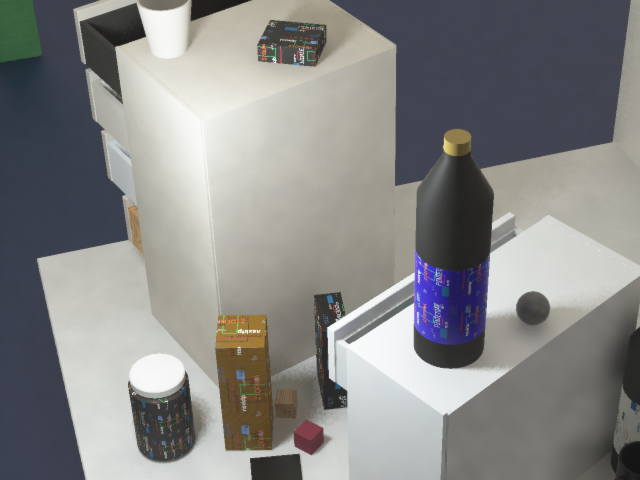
[request] closer one? the block at column 308, row 437 / the bottle at column 452, row 257
[reply] The bottle.
[request] Length of the straight line joining the cube at column 286, row 403 and the bottle at column 452, row 257 in meters? A rough figure will do.
[reply] 0.6 meters.
[request] Tell me how far into the scene the box at column 244, row 382 sits, measured from the camera. In meters, please. A rough figure will do.
[reply] 1.9 meters.
[request] Is the camera closer to the cube at column 286, row 403 than to the point at column 480, row 35? Reply YES or NO.
[reply] YES.
[request] From where the camera stands, is the point at column 450, row 427 or the point at column 191, row 349 closer?
[reply] The point at column 450, row 427.
[request] Tell me if the point at column 595, row 46 is beyond 2 meters from the camera. Reply YES or NO.
[reply] YES.
[request] More than 3 meters between the camera and the point at column 510, row 359? Reply YES or NO.
[reply] NO.
[request] Tell me how far into the scene the point at column 361, row 266 sits, measured from the camera. In meters, please. A rough figure will do.
[reply] 2.1 meters.
